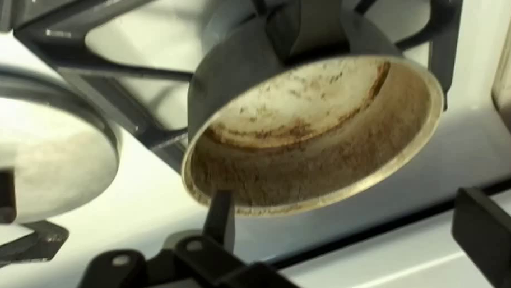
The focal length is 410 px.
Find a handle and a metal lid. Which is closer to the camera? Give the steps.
Handle: at (305, 31), depth ≈ 17.3 cm
Metal lid: at (4, 130), depth ≈ 25.6 cm
Comparison: 17.3 < 25.6
Answer: handle
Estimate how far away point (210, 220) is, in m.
0.13
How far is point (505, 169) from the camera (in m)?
0.38
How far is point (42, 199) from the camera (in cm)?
32.1
